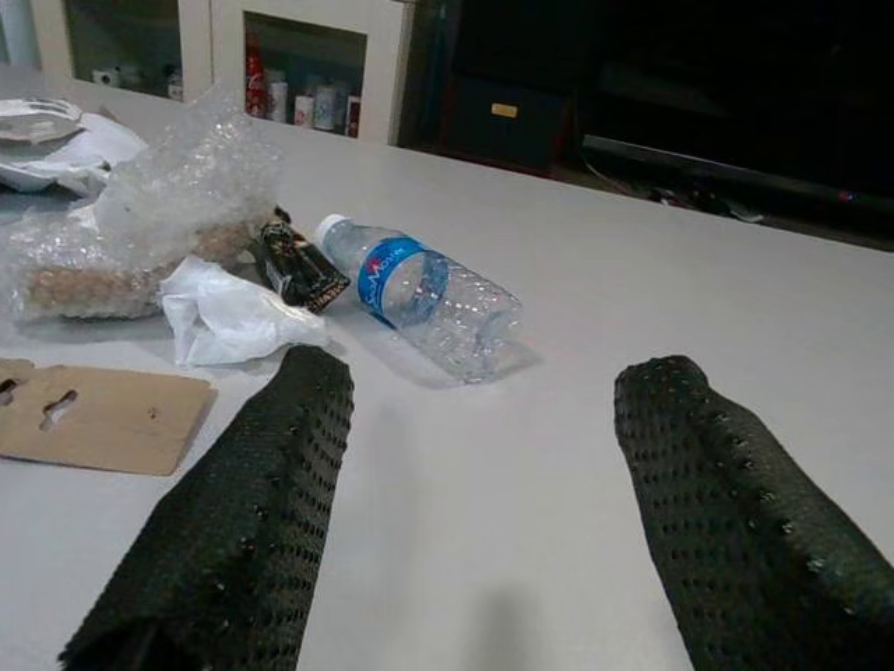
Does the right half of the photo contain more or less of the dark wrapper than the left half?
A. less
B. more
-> A
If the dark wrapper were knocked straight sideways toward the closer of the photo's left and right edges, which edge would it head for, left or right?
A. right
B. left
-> B
